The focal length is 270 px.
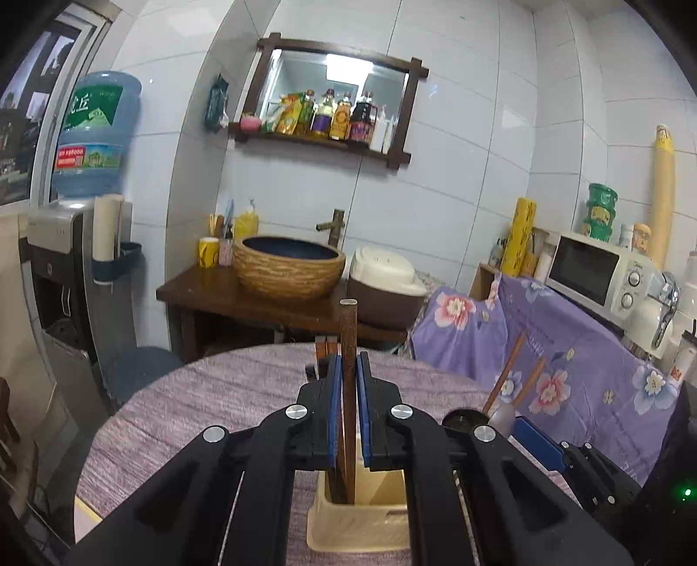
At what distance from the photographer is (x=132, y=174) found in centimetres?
58.6

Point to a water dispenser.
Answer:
(70, 244)

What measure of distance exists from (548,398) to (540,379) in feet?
0.28

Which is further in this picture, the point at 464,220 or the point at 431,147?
the point at 464,220

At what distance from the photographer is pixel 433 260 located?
1.21m

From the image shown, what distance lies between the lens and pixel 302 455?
0.06m

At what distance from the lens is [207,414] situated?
33.4 centimetres

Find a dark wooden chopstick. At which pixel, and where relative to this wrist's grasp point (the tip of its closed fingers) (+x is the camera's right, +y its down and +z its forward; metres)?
(349, 348), offset (0.000, -0.009, -0.010)

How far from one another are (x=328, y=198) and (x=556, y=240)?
0.99 m

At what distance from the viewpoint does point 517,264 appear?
3.317ft

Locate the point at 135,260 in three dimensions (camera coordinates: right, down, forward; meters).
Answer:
(-0.635, -0.096, 0.604)

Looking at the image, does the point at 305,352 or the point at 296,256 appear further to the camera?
the point at 296,256

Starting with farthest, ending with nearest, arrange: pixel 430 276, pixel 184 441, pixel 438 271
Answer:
pixel 438 271 → pixel 430 276 → pixel 184 441

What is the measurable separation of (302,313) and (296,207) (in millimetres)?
534

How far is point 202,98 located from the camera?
60.0 cm

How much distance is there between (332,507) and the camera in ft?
0.43

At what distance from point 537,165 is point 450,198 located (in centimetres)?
57.4

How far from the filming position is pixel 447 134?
3.305ft

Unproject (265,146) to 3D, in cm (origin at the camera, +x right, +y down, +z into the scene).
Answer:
(-35.0, -61.3, 97.0)
